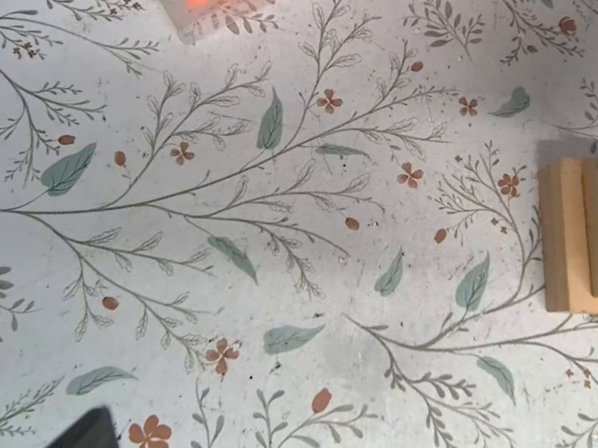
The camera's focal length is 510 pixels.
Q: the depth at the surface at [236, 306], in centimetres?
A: The camera is 28.5 centimetres from the surface at [236, 306].
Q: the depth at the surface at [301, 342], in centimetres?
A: The camera is 28.1 centimetres from the surface at [301, 342].
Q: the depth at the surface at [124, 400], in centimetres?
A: The camera is 28.2 centimetres from the surface at [124, 400].
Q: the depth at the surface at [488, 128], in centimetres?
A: The camera is 29.3 centimetres from the surface at [488, 128].
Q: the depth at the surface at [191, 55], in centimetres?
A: The camera is 30.9 centimetres from the surface at [191, 55].
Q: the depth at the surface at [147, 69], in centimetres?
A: The camera is 30.9 centimetres from the surface at [147, 69].
